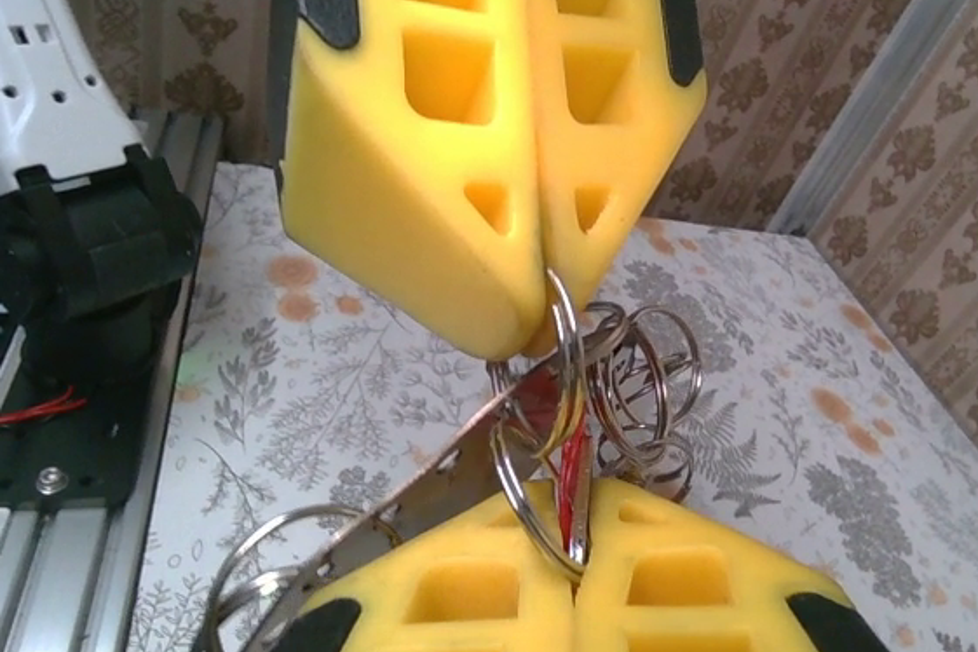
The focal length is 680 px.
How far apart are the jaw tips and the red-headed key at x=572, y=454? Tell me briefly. Right now, the red-headed key at x=572, y=454 is 19mm from the gripper tips.
